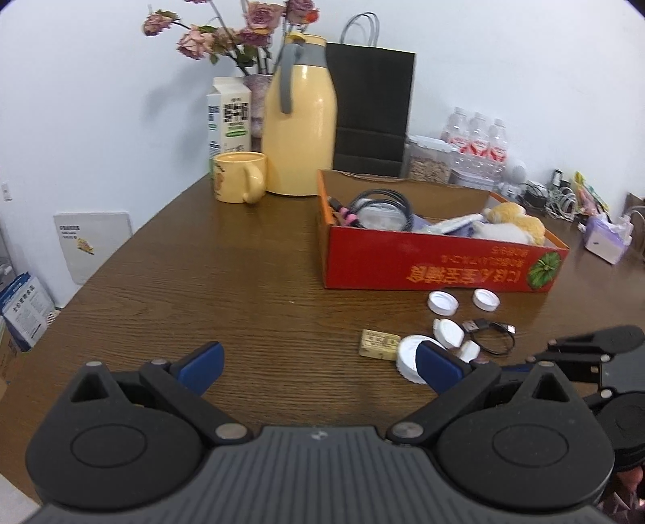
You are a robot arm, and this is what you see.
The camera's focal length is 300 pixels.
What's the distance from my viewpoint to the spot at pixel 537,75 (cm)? 57.5 cm
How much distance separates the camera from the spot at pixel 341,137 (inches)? 24.9 in
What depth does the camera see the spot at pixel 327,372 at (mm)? 222 mm
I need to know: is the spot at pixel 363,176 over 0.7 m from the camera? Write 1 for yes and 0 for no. 0
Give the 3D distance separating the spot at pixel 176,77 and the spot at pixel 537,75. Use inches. 41.2 in
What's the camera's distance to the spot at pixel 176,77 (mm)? 636 mm
